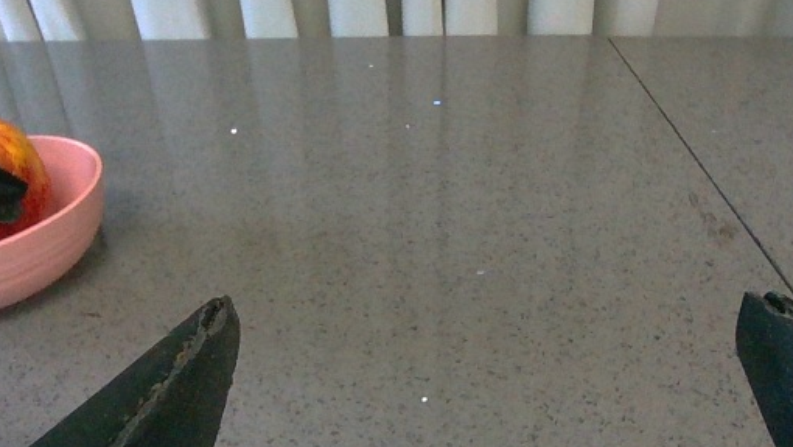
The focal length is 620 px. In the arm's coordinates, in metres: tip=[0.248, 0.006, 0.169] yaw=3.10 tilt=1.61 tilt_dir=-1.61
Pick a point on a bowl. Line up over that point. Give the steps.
Bowl: at (13, 242)
Where the gripper would land: below the picture
Gap right in the picture ≈ -0.205 m
Gap up in the picture ≈ 0.165 m
Picture right, in the arm's axes = (cos(yaw), sin(yaw)) = (cos(3.10), sin(3.10)) = (-0.999, 0.042)
Picture up, in the arm's axes = (-sin(yaw), cos(yaw)) = (-0.042, -0.999)
Move = gap right × picture right + gap up × picture up = -0.205 × (-0.999, 0.042) + 0.165 × (-0.042, -0.999) = (0.198, -0.173) m
New position = tip + move = (0.248, 0.006) + (0.198, -0.173) = (0.446, -0.167) m
Length of the move = √(0.198² + (-0.173)²) = 0.263 m
Lined up to begin with (within 0.02 m)? 0.263 ≥ 0.02, so no
